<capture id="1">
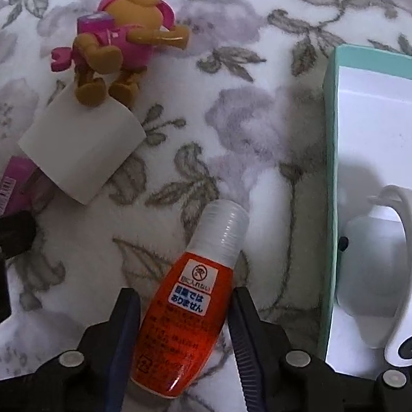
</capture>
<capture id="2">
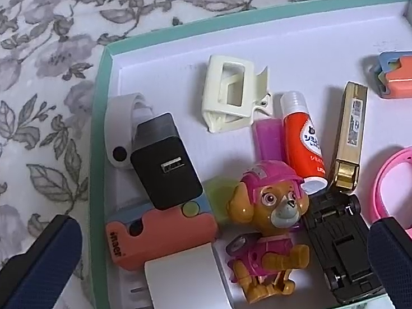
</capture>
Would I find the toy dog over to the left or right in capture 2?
right
